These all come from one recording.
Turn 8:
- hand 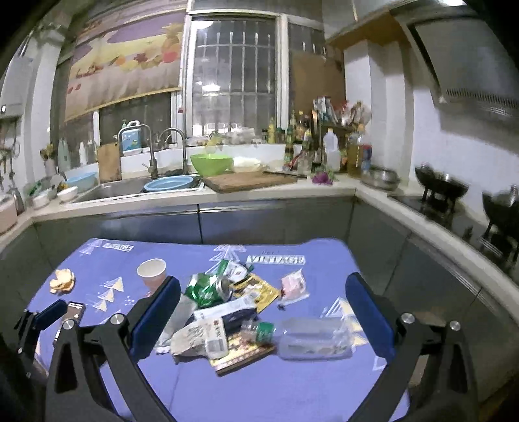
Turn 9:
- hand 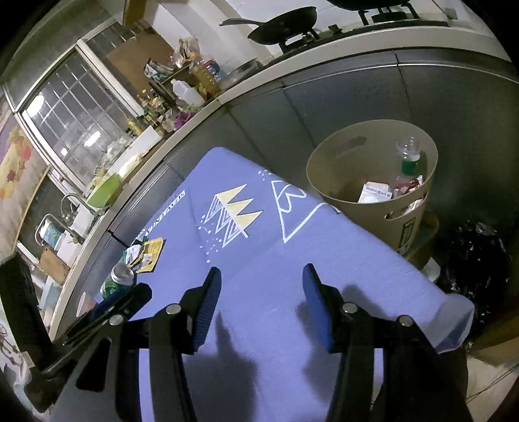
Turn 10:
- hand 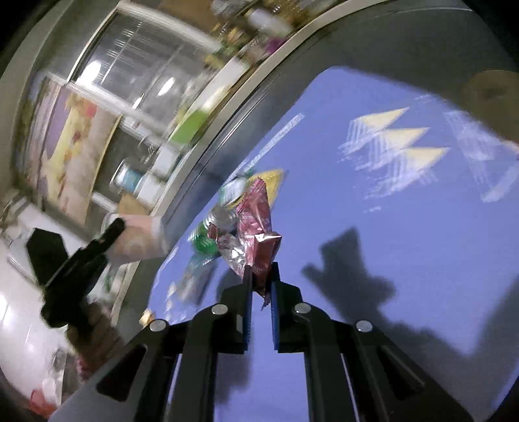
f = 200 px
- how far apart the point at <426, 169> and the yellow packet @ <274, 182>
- Estimated: 229 millimeters.
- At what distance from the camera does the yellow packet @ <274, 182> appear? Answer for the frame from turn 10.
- Maybe 319 millimeters.
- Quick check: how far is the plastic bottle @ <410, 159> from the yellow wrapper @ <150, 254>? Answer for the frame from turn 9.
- Just about 514 millimeters.
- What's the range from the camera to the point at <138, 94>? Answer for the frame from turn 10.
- Looks like 1013 millimeters.
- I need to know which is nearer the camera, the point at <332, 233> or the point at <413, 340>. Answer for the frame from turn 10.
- That's the point at <413, 340>.
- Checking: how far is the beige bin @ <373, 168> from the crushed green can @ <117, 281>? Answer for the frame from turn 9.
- 577 millimeters or so.
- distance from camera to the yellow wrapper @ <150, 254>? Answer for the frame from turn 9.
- The depth is 383 millimeters.
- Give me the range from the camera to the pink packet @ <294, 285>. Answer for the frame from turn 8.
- Approximately 442 millimeters.
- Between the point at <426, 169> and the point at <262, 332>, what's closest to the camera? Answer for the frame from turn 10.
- The point at <426, 169>, I think.
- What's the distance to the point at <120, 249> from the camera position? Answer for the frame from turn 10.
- Depth: 202 millimeters.
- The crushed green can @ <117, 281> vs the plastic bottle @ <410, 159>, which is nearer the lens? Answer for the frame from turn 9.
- The plastic bottle is closer to the camera.
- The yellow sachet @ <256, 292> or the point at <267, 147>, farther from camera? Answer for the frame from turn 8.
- It would be the point at <267, 147>.
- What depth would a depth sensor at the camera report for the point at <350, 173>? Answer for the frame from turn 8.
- 1133 millimeters, roughly.
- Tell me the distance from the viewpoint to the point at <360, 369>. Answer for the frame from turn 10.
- The depth is 53 millimeters.
